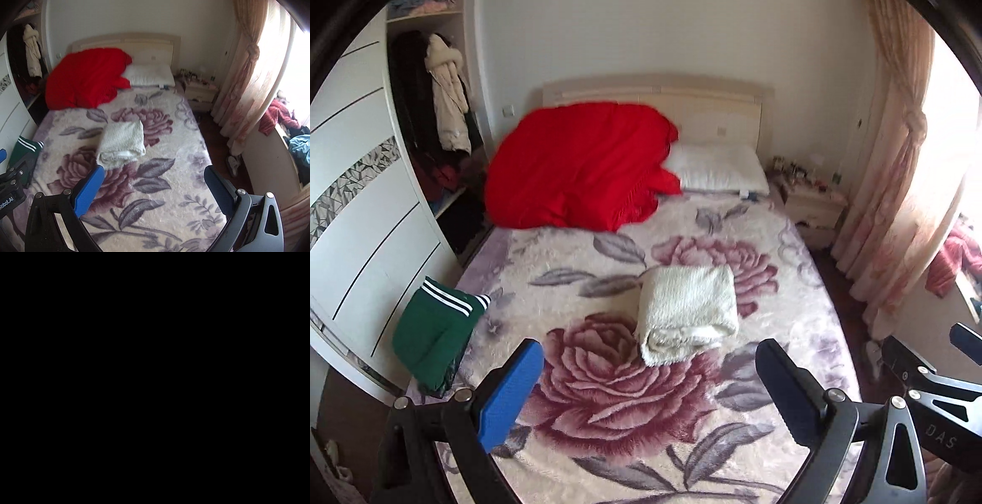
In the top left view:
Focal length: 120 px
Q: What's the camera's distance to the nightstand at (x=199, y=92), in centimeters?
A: 126.5cm
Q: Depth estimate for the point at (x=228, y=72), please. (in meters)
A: 1.030m
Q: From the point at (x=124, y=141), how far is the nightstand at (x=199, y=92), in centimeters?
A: 110.2cm
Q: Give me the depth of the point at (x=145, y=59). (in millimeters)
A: 1154mm
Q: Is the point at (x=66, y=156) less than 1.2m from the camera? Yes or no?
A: yes
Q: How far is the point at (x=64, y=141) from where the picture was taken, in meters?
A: 0.598m
